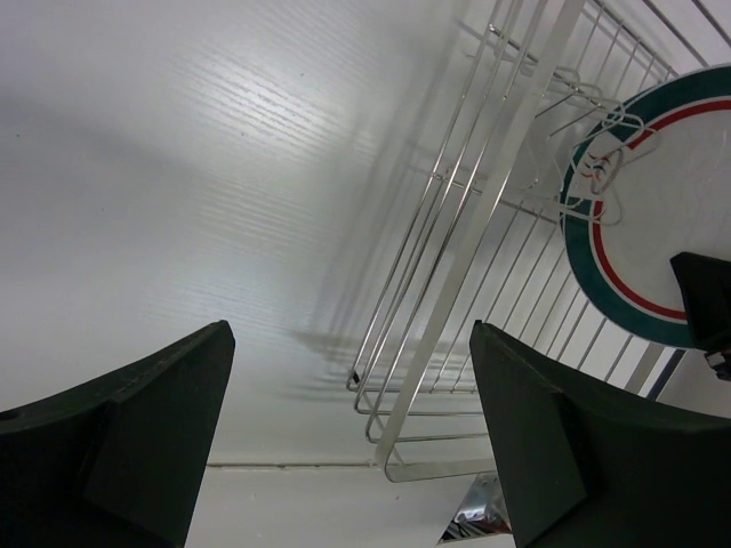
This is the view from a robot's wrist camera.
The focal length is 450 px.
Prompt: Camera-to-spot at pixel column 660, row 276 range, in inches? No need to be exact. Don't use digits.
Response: Fourteen inches.

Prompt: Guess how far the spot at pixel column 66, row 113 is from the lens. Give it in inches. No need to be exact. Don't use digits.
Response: Nine inches.

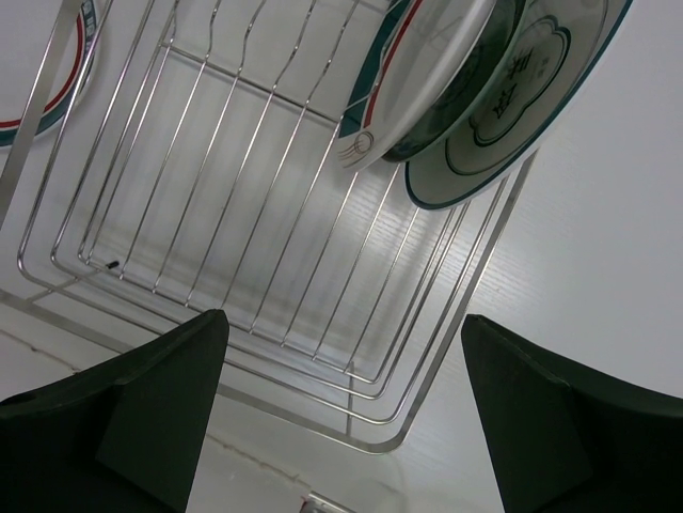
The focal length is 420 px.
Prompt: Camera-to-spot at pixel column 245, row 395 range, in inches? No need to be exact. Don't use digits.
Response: Fifteen inches.

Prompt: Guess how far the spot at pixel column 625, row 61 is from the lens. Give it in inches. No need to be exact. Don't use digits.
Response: Fifteen inches.

